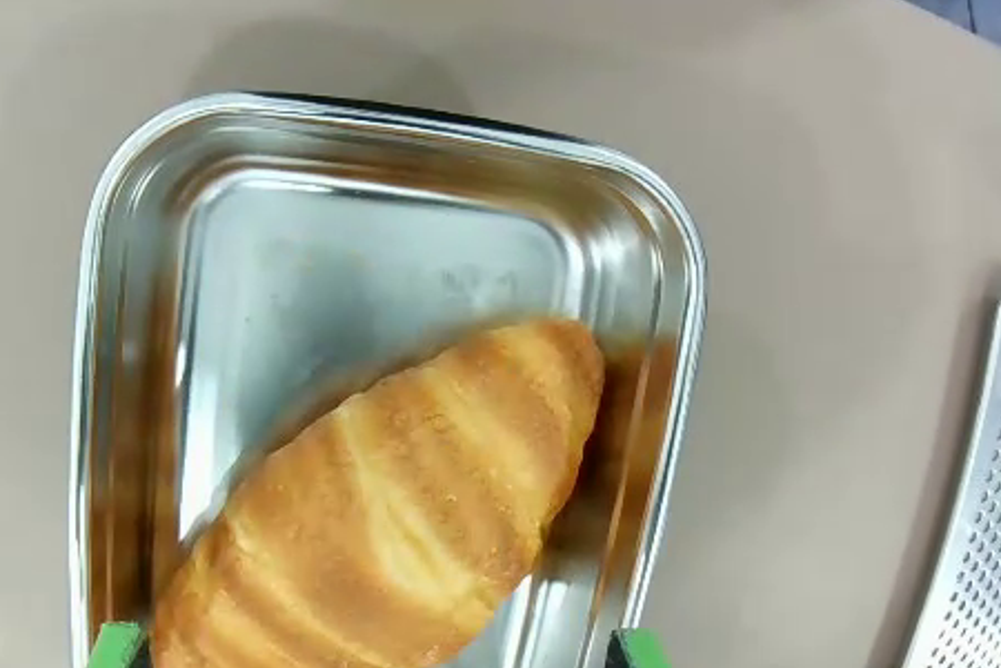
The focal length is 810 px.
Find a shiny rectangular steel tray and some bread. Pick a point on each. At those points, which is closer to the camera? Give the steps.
Shiny rectangular steel tray: at (285, 246), depth ≈ 20.1 cm
Bread: at (374, 544), depth ≈ 17.5 cm
Compare the depths: 17.5 < 20.1
Answer: bread
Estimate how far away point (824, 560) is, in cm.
24.0
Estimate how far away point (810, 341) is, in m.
0.22
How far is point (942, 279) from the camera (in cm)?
21.9
